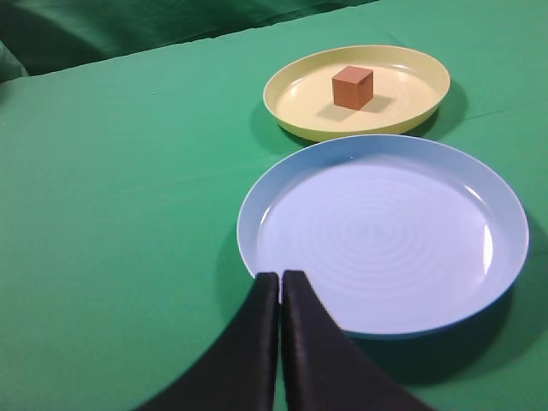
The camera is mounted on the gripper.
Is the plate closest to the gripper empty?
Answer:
Yes, there is nothing on it.
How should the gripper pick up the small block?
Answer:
Grip two opposite sides from above.
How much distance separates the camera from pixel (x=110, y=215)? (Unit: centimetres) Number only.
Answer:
38
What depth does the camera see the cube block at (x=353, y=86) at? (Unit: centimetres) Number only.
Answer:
44
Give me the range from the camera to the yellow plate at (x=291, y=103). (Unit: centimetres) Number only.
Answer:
49
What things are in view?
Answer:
A white plate, a yellow plate, a small brown block, a green tabletop and dark gripper fingers.
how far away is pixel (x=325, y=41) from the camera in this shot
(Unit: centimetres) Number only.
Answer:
62
